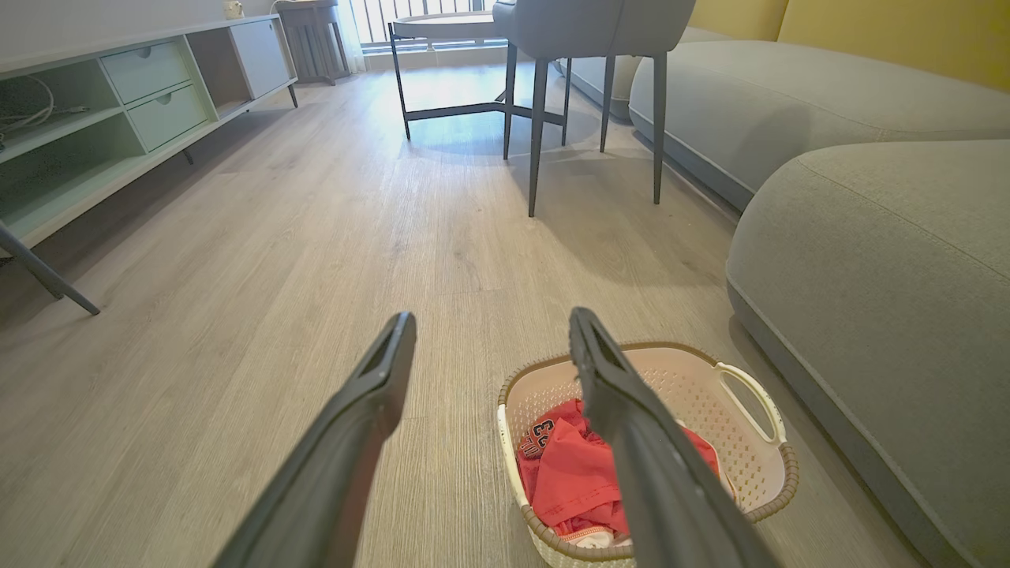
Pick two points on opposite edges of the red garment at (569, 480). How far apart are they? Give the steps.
Real size ~ 15.3 cm
Edges: (554, 408), (580, 530)
Size in pixels = sqrt((580 - 554)**2 + (530 - 408)**2) = 125 px
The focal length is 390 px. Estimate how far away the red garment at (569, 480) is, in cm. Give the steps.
Distance from the camera = focal length * real size / size in pixels = 390 * 15.3 / 125 = 47.7 cm
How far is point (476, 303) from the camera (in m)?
0.841
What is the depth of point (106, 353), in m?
0.756
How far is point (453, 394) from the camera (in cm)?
65.8
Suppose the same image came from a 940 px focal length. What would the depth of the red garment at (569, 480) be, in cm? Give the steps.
Distance from the camera = focal length * real size / size in pixels = 940 * 15.3 / 125 = 115.1 cm
